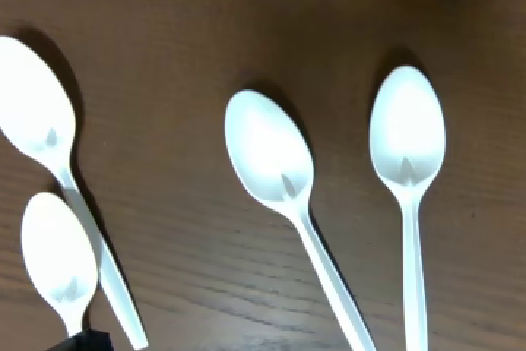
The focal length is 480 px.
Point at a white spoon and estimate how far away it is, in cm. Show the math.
Location: (56, 244)
Opposite edges: (30, 273), (92, 252)
Span in the image = sqrt((92 - 30)^2 + (273 - 252)^2) = 65 px
Real span: about 3.4 cm
Distance = focal length * real span / span in the image = 480 * 3.4 / 65 = 25.1 cm
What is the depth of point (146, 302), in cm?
24.8
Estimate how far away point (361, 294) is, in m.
0.248
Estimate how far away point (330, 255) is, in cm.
24.7
